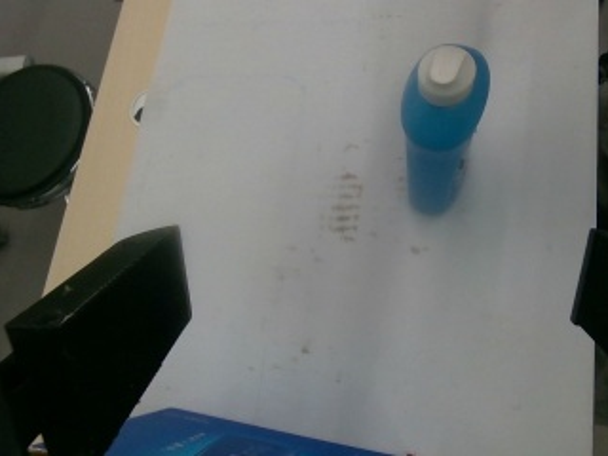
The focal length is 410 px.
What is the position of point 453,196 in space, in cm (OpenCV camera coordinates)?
(14.9, -3.1, 40.0)

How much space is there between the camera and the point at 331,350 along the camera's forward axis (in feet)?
1.306

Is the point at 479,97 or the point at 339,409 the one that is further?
the point at 339,409

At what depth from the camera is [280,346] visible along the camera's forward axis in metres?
0.413

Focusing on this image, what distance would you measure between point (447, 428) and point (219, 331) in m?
0.239

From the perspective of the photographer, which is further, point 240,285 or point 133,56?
point 133,56

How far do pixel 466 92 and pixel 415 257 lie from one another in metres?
0.200

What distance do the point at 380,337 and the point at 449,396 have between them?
0.079m

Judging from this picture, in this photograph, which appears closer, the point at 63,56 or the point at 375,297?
the point at 375,297

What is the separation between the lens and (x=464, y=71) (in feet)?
0.728

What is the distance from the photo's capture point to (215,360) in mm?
428

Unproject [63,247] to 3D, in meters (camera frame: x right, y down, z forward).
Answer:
(-0.294, 0.025, 0.532)

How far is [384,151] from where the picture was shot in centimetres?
43.0

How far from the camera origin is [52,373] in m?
0.064

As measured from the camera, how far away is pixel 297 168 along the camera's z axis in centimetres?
45.2

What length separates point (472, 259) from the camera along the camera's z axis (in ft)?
1.253

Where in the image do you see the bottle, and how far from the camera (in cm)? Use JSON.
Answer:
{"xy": [443, 122], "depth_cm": 24.3}

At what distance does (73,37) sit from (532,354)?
1.806 m
